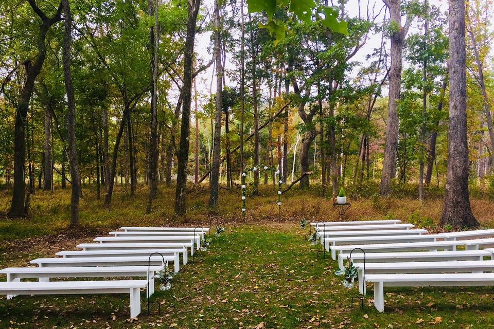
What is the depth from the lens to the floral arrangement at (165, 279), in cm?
467.6
